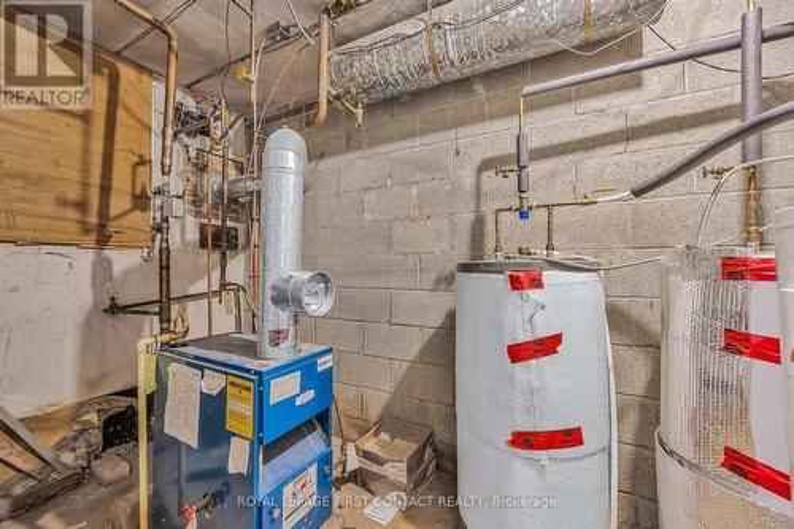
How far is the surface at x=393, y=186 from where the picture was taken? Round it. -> approximately 237 cm
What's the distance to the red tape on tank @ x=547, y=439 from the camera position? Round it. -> approximately 139 cm
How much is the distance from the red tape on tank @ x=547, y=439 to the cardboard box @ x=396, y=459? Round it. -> approximately 81 cm
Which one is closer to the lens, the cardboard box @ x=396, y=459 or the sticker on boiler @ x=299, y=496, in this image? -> the sticker on boiler
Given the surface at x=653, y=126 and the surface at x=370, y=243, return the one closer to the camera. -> the surface at x=653, y=126
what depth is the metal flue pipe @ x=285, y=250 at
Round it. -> approximately 152 cm
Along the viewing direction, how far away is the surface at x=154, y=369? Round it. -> approximately 161 cm
